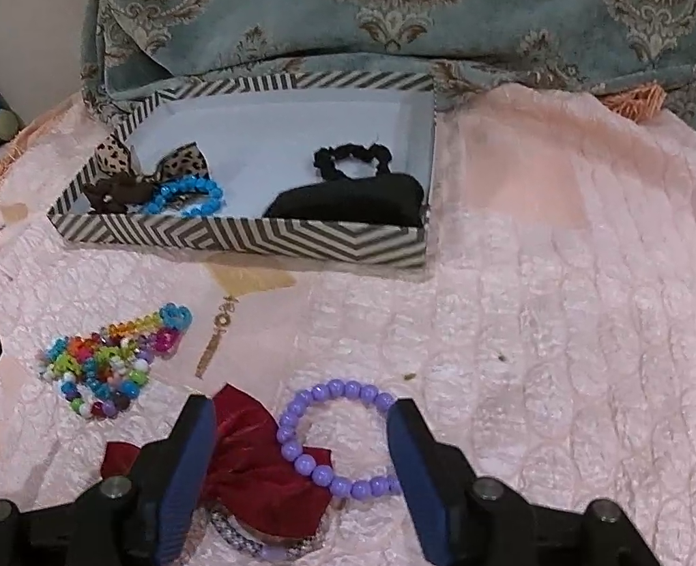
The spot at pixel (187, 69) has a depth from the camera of 46.8cm.
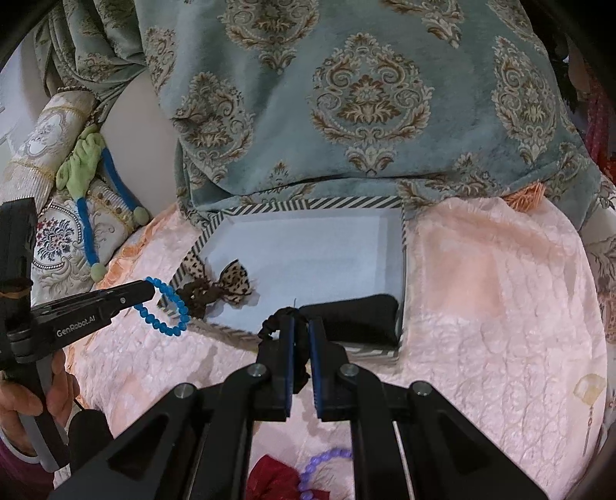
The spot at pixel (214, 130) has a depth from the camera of 41.4cm.
